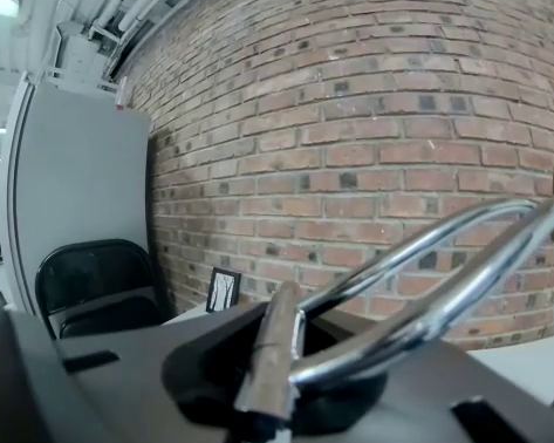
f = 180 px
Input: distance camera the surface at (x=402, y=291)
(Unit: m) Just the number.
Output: 0.341
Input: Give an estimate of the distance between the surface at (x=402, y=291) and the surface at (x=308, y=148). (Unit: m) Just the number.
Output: 0.402
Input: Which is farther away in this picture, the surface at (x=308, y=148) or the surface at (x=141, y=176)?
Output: surface at (x=141, y=176)
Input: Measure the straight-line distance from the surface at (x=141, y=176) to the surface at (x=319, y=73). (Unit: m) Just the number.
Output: 0.734
